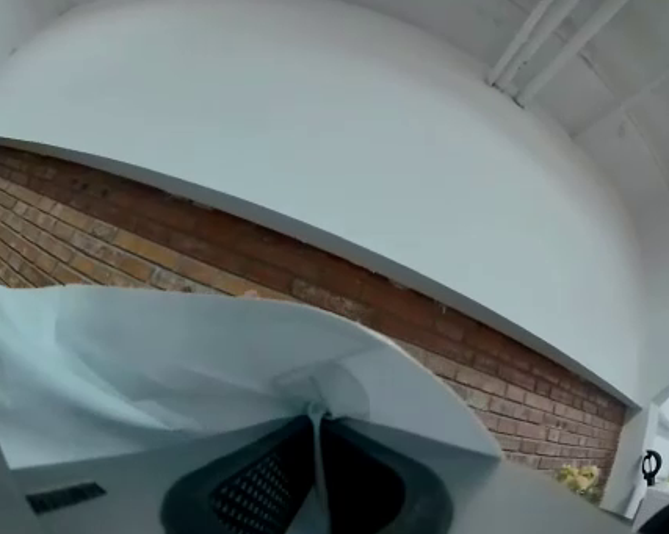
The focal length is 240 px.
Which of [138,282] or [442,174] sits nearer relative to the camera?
[138,282]

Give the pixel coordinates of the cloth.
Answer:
(115, 342)

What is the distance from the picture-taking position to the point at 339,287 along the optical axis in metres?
0.635

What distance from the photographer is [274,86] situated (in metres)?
0.624

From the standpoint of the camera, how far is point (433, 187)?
2.047 feet

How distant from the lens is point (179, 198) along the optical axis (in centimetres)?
61.7

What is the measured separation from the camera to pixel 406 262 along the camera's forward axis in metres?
0.536

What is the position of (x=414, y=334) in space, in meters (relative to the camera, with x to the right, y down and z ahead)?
(0.229, 0.188, 0.641)

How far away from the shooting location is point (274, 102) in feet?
1.980

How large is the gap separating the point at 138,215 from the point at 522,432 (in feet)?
4.863

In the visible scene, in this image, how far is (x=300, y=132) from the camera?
585 mm

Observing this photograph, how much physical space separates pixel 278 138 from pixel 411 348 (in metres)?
0.661

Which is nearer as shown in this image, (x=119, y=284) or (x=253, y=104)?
(x=119, y=284)

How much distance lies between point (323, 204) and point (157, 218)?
0.485 metres

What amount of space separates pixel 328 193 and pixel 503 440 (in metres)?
0.966

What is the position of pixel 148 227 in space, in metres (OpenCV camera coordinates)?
(-0.529, -0.127, 0.570)

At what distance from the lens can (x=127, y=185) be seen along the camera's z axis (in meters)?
0.595

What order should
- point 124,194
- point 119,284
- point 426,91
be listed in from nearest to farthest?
1. point 119,284
2. point 124,194
3. point 426,91
